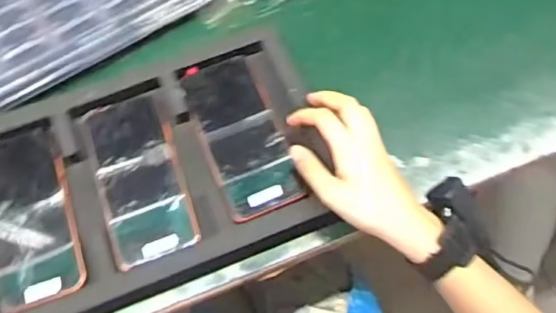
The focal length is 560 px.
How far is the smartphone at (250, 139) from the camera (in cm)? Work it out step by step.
Edge pixels: (213, 65), (272, 209)
Real size across the view ≈ 15.8 cm
Size in pixels = √((272 - 213)² + (209 - 65)²) = 156 px
Distance from the camera = focal length · real size / size in pixels = 560 · 15.8 / 156 = 56.7 cm
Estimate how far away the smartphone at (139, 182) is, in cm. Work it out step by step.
Edge pixels: (119, 102), (160, 256)
Real size across the view ≈ 15.6 cm
Size in pixels = √((160 - 119)² + (256 - 102)²) = 159 px
Distance from the camera = focal length · real size / size in pixels = 560 · 15.6 / 159 = 54.9 cm
